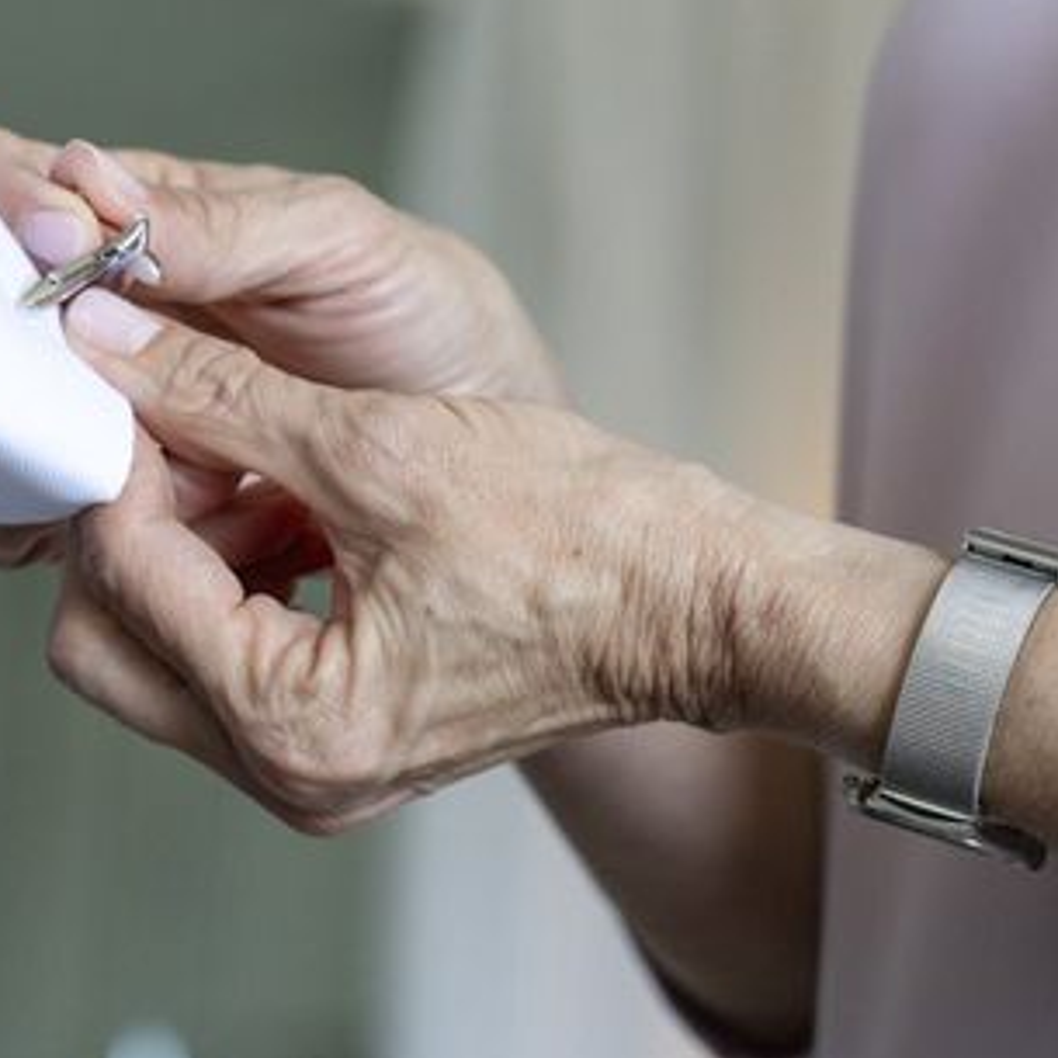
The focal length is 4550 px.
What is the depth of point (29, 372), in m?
0.787
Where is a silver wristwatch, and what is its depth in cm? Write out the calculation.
Location: (962, 695)
Edge pixels: (924, 834), (1011, 535)
Span in pixels = sqrt((1011 - 924)^2 + (834 - 535)^2) = 311 px
Physical span: about 5.3 cm
Depth = focal length * physical span / span in pixels = 4550 * 5.3 / 311 = 77.5 cm
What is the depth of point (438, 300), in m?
0.897
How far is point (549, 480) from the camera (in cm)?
80.5
